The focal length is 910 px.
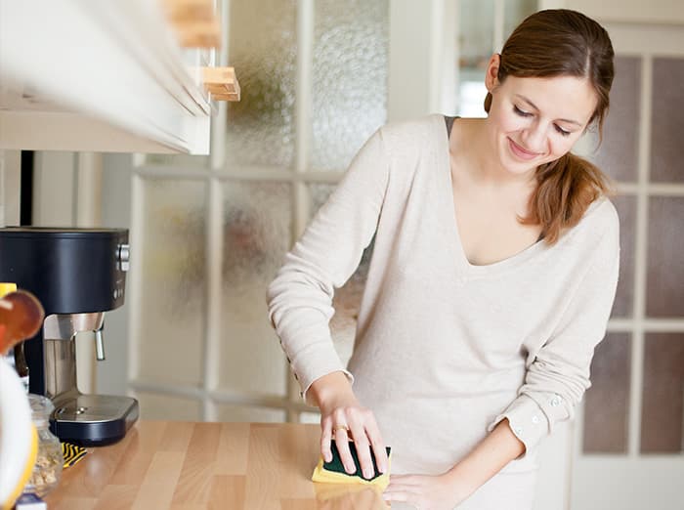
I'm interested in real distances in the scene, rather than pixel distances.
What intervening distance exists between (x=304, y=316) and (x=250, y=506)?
1.06 ft

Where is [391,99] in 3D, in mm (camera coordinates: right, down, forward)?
(124, -392, 2287)

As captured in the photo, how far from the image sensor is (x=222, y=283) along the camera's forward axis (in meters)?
2.42

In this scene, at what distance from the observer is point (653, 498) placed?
2.76m

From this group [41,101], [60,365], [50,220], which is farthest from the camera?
[50,220]

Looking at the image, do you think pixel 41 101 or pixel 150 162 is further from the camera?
pixel 150 162

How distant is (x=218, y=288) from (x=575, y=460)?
4.01 ft

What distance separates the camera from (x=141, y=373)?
247 centimetres

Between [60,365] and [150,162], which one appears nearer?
[60,365]

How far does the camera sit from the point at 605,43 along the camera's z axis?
1.38 meters

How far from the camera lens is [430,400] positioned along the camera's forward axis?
1.53 metres

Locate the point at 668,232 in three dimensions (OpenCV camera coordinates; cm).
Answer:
(99, -7, 275)

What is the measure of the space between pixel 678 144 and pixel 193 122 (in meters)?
2.01

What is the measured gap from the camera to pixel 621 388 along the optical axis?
2793 mm

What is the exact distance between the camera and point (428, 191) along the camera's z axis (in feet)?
4.99

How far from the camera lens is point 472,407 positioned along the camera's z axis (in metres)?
1.53

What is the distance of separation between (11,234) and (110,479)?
1.30ft

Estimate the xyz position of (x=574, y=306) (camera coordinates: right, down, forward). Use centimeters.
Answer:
(39, 9, 153)

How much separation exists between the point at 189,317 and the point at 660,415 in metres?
1.48

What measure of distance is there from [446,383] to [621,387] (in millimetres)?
1461

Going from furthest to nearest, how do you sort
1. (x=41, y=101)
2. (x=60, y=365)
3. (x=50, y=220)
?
1. (x=50, y=220)
2. (x=60, y=365)
3. (x=41, y=101)

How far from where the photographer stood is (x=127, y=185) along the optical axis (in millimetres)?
2422

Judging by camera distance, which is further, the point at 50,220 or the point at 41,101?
the point at 50,220
